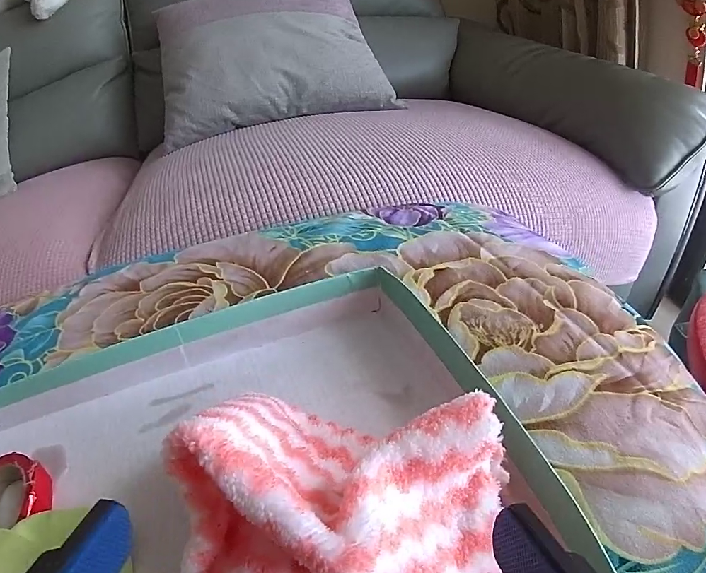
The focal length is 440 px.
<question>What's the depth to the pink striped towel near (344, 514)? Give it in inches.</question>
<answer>About 4.5 inches.</answer>
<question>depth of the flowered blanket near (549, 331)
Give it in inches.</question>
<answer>About 9.5 inches.</answer>
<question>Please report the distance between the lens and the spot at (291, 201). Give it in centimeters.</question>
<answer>About 44.4 centimeters.</answer>
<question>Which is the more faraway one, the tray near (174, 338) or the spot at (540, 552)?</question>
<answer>The tray near (174, 338).</answer>
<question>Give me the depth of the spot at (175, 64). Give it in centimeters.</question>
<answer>About 67.0 centimeters.</answer>
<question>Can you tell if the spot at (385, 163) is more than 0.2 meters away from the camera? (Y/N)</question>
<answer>Y.</answer>
